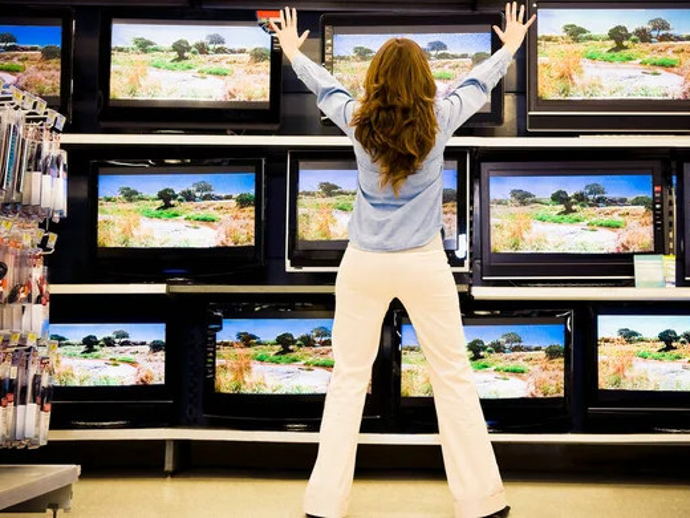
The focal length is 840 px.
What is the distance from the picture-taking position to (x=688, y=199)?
11.7ft

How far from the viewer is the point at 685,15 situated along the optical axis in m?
3.61

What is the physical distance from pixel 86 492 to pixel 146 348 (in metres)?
0.66

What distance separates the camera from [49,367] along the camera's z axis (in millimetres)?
2269

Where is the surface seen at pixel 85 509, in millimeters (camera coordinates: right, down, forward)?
(-877, 846, 2833)

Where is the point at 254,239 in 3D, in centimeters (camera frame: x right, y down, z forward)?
(-39, -8, 362)

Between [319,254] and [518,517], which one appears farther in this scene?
[319,254]

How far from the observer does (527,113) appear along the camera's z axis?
363cm

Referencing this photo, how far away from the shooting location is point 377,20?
144 inches

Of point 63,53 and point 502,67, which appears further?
point 63,53

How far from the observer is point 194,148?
12.6ft

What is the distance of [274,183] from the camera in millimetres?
4015

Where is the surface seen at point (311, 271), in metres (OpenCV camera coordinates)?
(-0.15, 0.06, 3.67)

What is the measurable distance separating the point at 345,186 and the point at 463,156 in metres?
0.53

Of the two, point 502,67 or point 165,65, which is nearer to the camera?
point 502,67

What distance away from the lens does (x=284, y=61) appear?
13.0 feet

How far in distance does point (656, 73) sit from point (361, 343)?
2.00m

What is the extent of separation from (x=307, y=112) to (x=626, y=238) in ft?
5.19

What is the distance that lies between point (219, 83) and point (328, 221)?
776 millimetres

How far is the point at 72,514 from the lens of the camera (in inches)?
107

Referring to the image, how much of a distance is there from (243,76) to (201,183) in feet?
1.67
